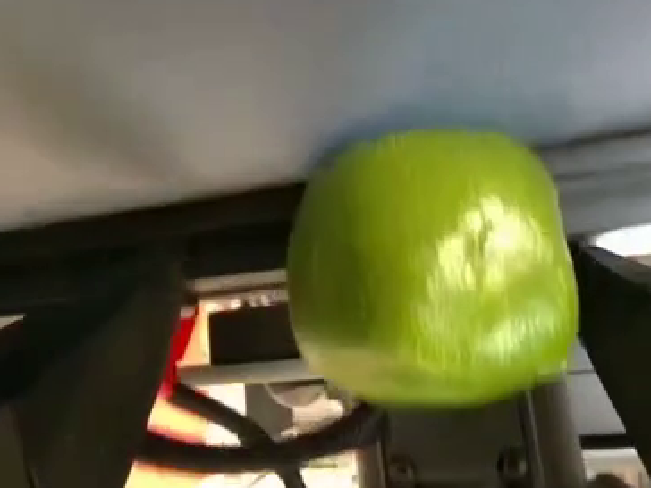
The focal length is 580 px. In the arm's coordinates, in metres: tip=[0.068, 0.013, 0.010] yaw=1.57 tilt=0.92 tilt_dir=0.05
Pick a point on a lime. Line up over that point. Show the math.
Lime: pixel (428, 267)
Going straight down, the gripper lands at: (380, 143)
Error right in the picture ≈ 0.003 m
Error up in the picture ≈ 0.024 m (measured parallel to the ground, though from here the point appears below the landing spot)
Picture right, in the arm's axes = (cos(yaw), sin(yaw)) = (cos(1.57), sin(1.57)) = (0.001, 1.000)
Picture up, in the arm's axes = (-sin(yaw), cos(yaw)) = (-1.000, 0.001)
Move = error right * picture right + error up * picture up = 0.003 * (0.001, 1.000) + 0.024 * (-1.000, 0.001) = (-0.024, 0.003) m
Goal = tip + move = (0.068, 0.013) + (-0.024, 0.003) = (0.044, 0.016) m
Length of the move = sqrt((-0.024)^2 + 0.003^2) = 0.024 m
Lined up before the move (within 0.02 m)? 0.024 >= 0.02, so no
